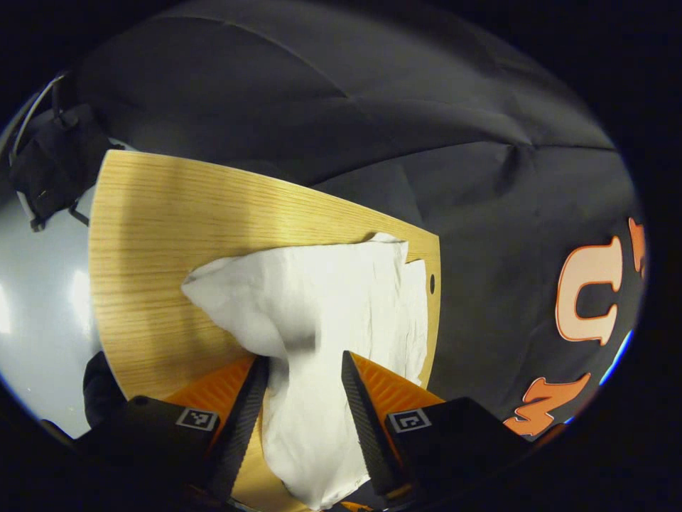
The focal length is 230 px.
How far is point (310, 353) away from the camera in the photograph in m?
0.176

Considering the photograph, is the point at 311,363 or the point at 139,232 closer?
the point at 139,232

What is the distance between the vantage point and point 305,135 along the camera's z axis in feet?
1.741

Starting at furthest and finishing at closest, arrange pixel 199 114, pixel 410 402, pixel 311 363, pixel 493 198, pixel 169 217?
pixel 493 198
pixel 199 114
pixel 311 363
pixel 169 217
pixel 410 402

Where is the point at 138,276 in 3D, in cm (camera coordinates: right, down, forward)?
(-11.0, 1.2, 8.7)

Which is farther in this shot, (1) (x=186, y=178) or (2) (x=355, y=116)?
(2) (x=355, y=116)

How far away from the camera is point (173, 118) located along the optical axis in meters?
0.360

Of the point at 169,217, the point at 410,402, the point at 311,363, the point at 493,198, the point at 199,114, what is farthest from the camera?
the point at 493,198

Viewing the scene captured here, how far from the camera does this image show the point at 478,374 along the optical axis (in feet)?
1.936

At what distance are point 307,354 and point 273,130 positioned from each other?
0.581 meters

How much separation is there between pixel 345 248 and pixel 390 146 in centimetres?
51.3

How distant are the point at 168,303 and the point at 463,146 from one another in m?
0.745

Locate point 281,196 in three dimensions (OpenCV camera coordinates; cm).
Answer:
(-5.0, -5.8, 18.5)

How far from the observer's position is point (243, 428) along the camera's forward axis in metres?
0.058

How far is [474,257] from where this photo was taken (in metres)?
0.651

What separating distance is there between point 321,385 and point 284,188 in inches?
8.25

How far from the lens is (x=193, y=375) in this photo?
104mm

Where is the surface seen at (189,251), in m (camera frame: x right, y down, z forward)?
(-0.091, -0.004, 0.116)

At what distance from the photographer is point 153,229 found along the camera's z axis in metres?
0.097

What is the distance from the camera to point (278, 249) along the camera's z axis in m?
0.164

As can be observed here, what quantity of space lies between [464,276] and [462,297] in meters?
0.080

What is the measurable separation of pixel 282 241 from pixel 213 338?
0.101 meters

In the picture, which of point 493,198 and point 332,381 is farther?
point 493,198
